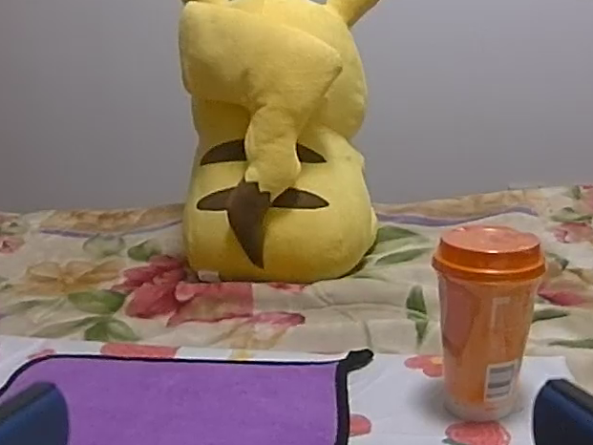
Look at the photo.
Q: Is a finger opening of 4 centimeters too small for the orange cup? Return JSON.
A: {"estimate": true}
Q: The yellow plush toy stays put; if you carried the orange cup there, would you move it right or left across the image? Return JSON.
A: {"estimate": "left"}
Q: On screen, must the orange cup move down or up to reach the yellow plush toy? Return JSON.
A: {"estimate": "up"}
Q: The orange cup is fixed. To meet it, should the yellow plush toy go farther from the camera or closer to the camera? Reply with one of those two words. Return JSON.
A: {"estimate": "closer"}
